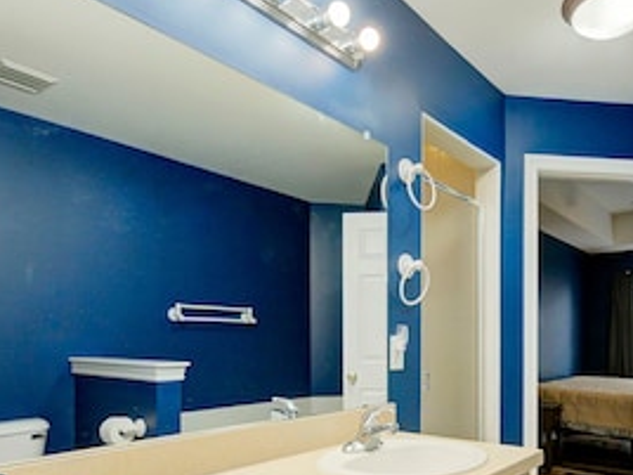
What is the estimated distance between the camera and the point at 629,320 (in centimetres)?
597

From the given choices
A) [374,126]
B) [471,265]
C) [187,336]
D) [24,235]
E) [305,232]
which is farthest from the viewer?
[471,265]

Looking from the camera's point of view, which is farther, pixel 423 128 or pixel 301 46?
pixel 423 128

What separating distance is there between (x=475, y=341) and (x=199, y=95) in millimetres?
1725

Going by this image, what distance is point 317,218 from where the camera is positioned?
163 cm

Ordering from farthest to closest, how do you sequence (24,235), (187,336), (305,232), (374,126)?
1. (374,126)
2. (305,232)
3. (187,336)
4. (24,235)

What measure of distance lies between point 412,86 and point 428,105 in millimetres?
120

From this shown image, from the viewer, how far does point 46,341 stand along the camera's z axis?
105 cm

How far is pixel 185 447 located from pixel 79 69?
79cm

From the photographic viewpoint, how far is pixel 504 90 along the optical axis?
8.86 feet

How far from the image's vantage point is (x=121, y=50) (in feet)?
4.21

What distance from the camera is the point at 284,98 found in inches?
62.9

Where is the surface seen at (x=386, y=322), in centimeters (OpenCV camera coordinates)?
(25, 30, 181)

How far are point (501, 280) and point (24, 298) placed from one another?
1.99 m

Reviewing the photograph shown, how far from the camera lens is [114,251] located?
3.87 feet

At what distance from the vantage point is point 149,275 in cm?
122

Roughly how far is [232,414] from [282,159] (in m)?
0.69

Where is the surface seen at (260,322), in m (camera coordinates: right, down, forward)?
(-0.13, 0.23, 1.43)

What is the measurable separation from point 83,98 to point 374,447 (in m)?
1.05

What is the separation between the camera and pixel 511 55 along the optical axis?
2.41 m

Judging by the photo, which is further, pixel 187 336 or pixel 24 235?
pixel 187 336

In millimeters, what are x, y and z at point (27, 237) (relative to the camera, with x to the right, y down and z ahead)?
(-498, 19, 1068)

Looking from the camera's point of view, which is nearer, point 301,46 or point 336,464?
point 336,464
